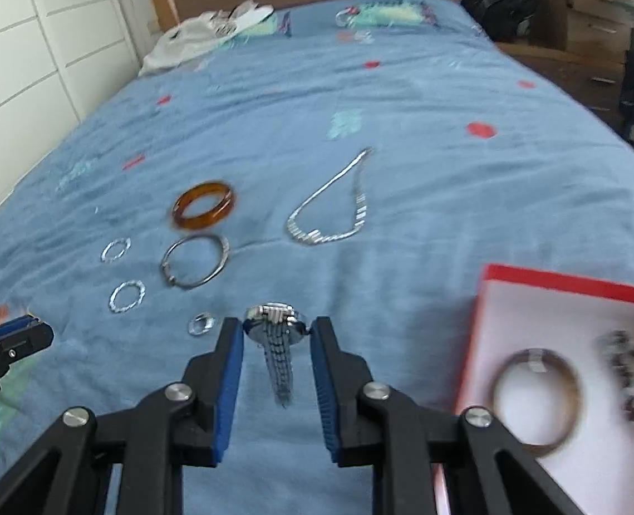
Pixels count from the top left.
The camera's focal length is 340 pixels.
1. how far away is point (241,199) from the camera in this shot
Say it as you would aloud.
Fifteen inches.
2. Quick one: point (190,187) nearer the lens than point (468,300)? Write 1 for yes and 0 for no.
0
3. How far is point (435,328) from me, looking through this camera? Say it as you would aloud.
Nine inches.
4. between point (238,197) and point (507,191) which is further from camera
Point (238,197).
